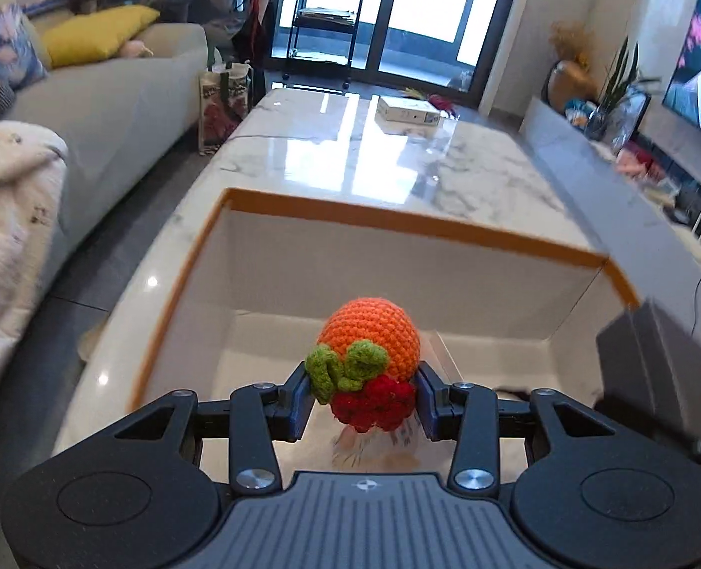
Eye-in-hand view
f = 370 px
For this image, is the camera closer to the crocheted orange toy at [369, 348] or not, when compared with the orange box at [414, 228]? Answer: Yep
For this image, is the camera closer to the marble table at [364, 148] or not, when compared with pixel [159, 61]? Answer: Yep
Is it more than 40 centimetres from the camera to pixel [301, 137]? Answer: Yep
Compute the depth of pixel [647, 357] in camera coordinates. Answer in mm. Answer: 97 millimetres
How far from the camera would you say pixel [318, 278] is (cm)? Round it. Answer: 26 centimetres
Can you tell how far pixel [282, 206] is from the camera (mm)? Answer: 224 millimetres
